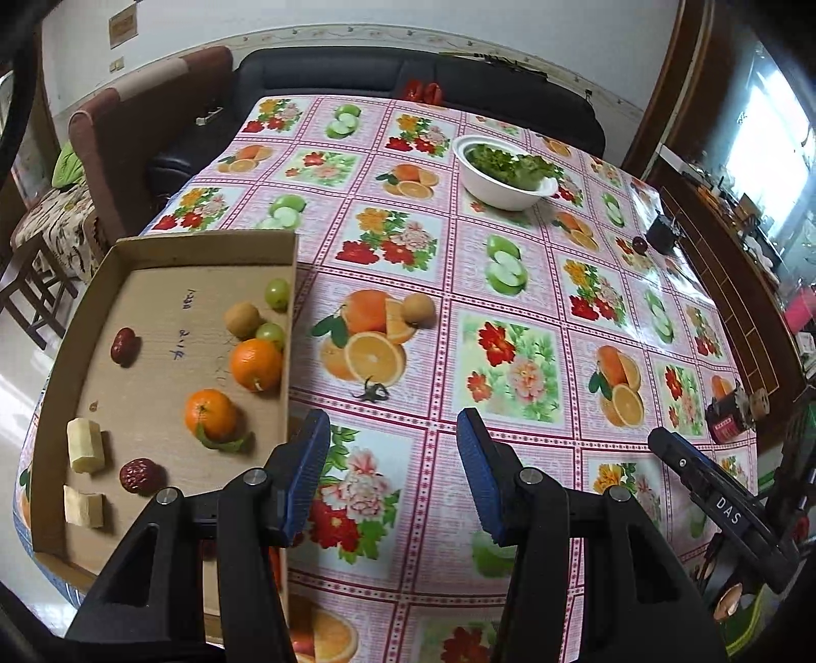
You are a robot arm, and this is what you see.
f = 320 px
(1) how far between the tablecloth at pixel (510,408) and the small brown fruit at pixel (418,308)
Solution: ~105 millimeters
(2) Before the grasp: does the small brown fruit at pixel (418,308) fit within a 40 millimeters grip aperture?
Solution: yes
(3) How far into the scene is the brown kiwi-like fruit at pixel (241,319), counting from the camera?
Solution: ~211 millimeters
(4) camera to the small brown fruit at pixel (418,308) distance pls
Solution: ~243 millimeters
(5) Taking depth into account, what's the distance between the brown kiwi-like fruit at pixel (241,319) and the cardboard tray at pixel (168,245)?
Solution: ~126 millimeters
